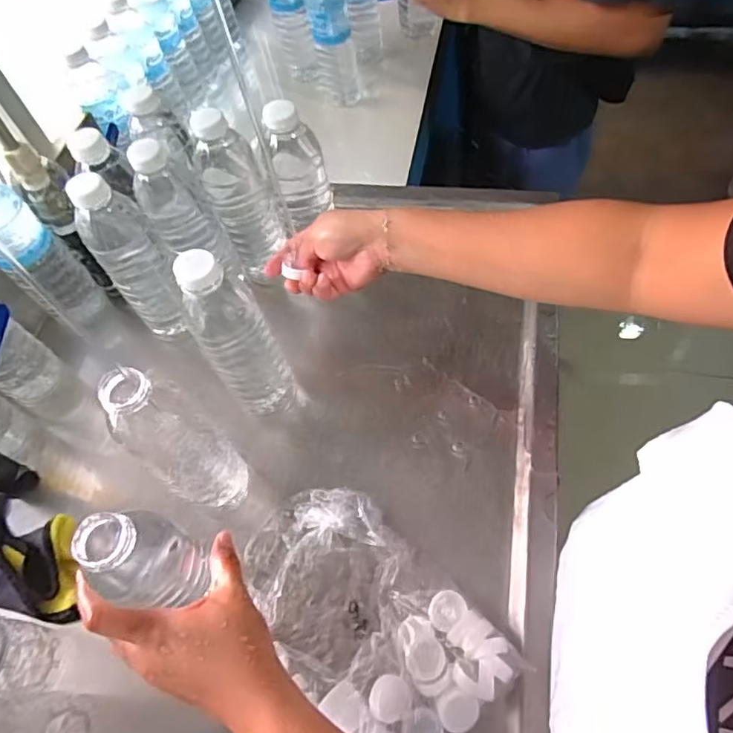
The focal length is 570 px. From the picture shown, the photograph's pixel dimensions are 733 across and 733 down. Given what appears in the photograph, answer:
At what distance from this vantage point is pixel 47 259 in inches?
24.53

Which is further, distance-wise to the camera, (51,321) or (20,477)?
(51,321)

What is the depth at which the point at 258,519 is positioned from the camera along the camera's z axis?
1.853ft

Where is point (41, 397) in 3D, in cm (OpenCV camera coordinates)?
(-35.7, 3.4, 65.9)

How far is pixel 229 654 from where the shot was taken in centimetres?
36.3

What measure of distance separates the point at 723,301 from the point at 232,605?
37.4 cm

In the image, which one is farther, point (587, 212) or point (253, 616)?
point (587, 212)

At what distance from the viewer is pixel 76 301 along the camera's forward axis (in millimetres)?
670

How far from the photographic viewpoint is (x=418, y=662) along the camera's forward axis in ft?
1.473

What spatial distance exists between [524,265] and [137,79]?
2.159ft

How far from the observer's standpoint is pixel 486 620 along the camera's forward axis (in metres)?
0.464

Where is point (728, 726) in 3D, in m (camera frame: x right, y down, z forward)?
(0.137, 0.136, 0.204)

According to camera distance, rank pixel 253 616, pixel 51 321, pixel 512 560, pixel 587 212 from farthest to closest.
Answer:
1. pixel 51 321
2. pixel 512 560
3. pixel 587 212
4. pixel 253 616

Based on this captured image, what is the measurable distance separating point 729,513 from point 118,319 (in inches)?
27.28

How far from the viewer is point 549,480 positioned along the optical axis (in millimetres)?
523

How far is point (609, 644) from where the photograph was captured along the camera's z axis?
13.06 inches

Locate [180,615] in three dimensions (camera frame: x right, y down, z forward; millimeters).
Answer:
(-120, 163, 383)

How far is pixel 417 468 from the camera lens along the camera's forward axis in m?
0.556

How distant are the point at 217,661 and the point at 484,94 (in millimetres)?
877

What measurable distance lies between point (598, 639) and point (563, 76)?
0.826 m

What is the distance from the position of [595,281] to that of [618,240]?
0.035 meters

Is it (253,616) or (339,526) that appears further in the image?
(339,526)

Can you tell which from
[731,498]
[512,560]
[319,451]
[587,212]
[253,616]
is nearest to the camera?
[731,498]
